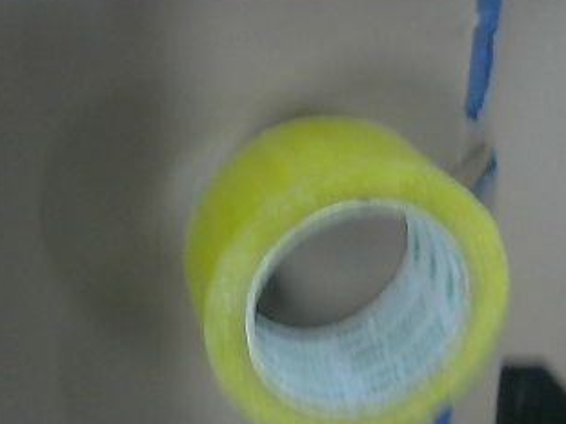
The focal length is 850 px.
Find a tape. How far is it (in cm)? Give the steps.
Location: (359, 381)
Edges: (222, 168), (452, 399)
Apparent span = √((452 − 222)² + (399 − 168)²) = 326 px
Actual span ≈ 12.3 cm
Distance = focal length × actual span / apparent span = 850 × 12.3 / 326 = 32.1 cm
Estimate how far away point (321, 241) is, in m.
0.35
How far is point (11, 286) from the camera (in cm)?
33.2
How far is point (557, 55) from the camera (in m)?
0.33
